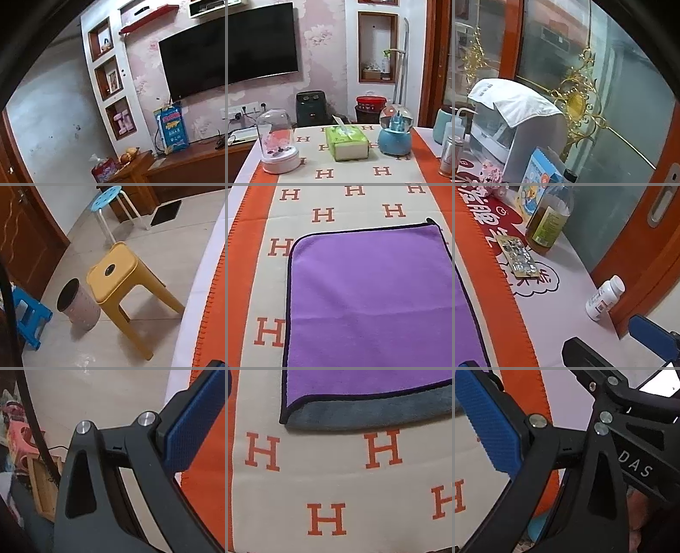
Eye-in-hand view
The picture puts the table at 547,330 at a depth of three hundred fifty-eight millimetres.
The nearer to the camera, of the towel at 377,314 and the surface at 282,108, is the towel at 377,314.
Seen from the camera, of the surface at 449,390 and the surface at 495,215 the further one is the surface at 495,215.
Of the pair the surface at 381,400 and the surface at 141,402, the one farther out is the surface at 141,402.
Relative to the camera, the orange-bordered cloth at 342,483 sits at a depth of two hundred forty-six millimetres.
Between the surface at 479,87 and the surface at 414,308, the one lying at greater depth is the surface at 479,87.
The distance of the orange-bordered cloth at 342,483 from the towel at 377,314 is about two hundred forty-one millimetres.
